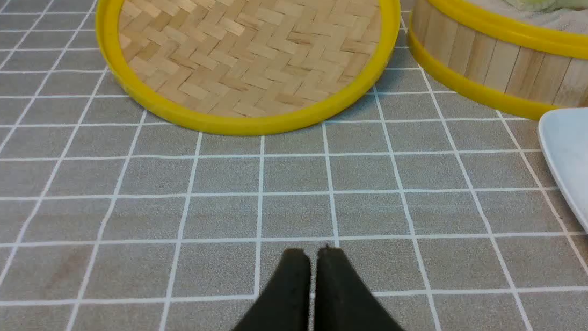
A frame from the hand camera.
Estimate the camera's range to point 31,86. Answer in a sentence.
The estimated depth of point 31,86 from the camera is 41.6 cm.
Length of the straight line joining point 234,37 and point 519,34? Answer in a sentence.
Measured in 3D, the distance from point 234,37 to point 519,34 is 22.9 cm.
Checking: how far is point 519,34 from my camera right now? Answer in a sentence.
By my estimate, point 519,34 is 35.4 cm from the camera.
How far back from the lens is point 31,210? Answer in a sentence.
The depth of point 31,210 is 31.3 cm.
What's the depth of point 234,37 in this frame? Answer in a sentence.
Along the camera's viewing axis, point 234,37 is 42.4 cm out.
